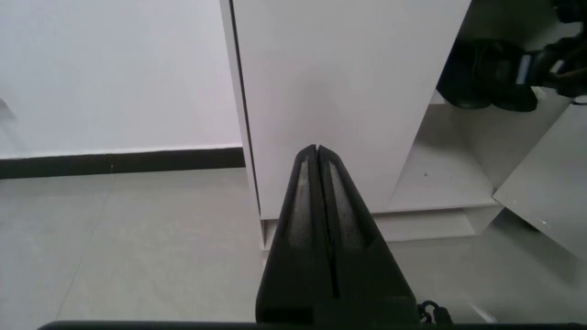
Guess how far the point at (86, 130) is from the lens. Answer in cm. I'd say 57.3cm.
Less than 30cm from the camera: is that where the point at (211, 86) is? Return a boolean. False
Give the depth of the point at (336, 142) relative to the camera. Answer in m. Approximately 0.351m.
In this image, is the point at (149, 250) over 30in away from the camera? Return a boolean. False
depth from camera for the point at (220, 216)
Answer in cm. I'd say 58.9cm.
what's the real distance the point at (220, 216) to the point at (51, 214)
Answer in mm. Just about 336mm.
